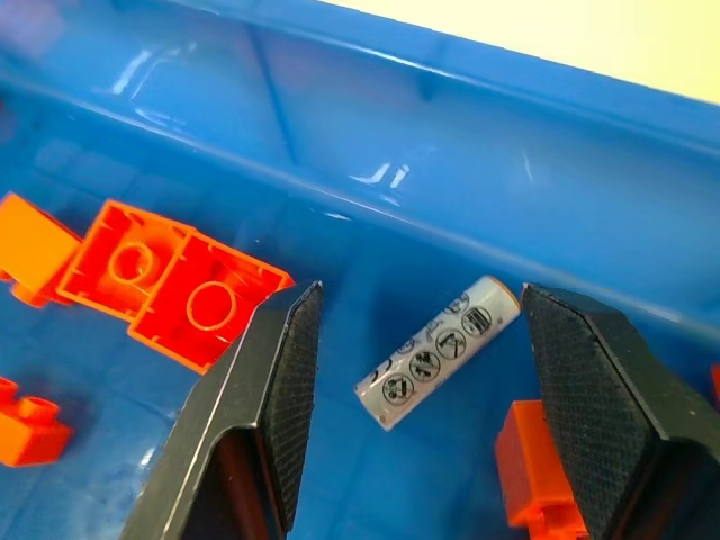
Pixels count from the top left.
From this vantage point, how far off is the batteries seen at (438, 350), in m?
0.126 meters.
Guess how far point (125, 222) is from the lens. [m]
0.144 meters.
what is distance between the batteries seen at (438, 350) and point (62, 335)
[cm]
11.9 centimeters.
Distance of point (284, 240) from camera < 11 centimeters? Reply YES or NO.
NO.
